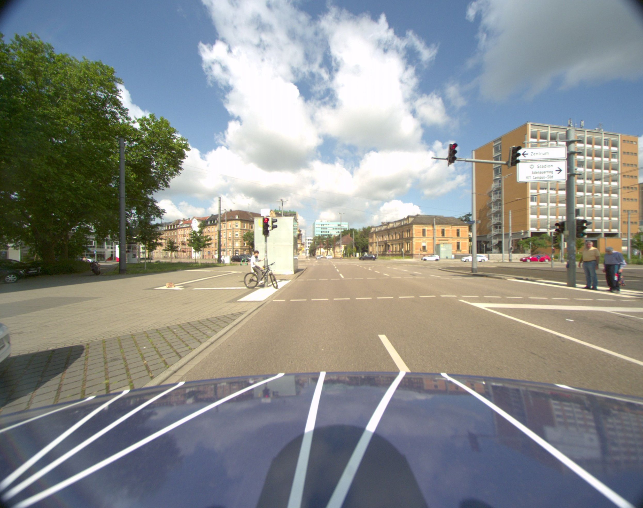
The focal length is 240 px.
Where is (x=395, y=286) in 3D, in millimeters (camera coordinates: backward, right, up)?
(-10862, 3442, -1503)

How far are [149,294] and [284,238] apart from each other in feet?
28.3

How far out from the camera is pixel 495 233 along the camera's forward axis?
72.6 m

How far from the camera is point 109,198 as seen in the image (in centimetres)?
2250

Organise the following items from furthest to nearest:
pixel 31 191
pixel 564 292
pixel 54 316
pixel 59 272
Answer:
pixel 59 272 → pixel 31 191 → pixel 564 292 → pixel 54 316

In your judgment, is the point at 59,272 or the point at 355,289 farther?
the point at 59,272

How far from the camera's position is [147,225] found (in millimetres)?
20724

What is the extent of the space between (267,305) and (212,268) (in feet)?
68.6

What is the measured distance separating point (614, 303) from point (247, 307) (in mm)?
11812

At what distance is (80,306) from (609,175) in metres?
119

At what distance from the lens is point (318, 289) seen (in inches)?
417

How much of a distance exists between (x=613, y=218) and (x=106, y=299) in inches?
4656

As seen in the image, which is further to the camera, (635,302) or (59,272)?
(59,272)

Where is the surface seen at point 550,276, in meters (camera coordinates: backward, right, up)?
(-16.11, 15.89, -1.60)

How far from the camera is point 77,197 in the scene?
16.3 m

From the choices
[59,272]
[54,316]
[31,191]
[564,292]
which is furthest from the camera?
[59,272]

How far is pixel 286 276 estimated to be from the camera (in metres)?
16.4

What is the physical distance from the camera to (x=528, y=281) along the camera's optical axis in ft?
43.4

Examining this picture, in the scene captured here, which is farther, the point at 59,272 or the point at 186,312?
the point at 59,272

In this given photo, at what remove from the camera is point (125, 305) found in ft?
27.0

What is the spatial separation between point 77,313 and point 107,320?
1810 millimetres

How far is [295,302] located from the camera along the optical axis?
8.18m

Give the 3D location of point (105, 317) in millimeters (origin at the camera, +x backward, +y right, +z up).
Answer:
(-6840, -6223, -1823)
